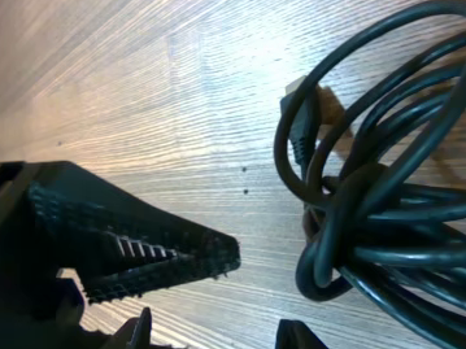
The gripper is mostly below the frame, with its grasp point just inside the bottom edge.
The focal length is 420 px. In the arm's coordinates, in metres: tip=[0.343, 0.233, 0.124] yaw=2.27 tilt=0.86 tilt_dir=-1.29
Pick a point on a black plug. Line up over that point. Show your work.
Black plug: at (306, 120)
Going straight down, the gripper lands at: (325, 291)
Error right in the picture: about -0.057 m
Error up in the picture: about 0.053 m
Picture right, in the arm's axes = (cos(yaw), sin(yaw)) = (cos(2.27), sin(2.27)) = (-0.644, 0.765)
Picture up, in the arm's axes = (-sin(yaw), cos(yaw)) = (-0.765, -0.644)
Move = error right * picture right + error up * picture up = -0.057 * (-0.644, 0.765) + 0.053 * (-0.765, -0.644) = (-0.004, -0.078) m
Target = tip + move = (0.343, 0.233) + (-0.004, -0.078) = (0.339, 0.155) m
Length of the move = sqrt((-0.004)^2 + (-0.078)^2) = 0.078 m
Lined up already (within 0.02 m)? 0.078 >= 0.02, so no
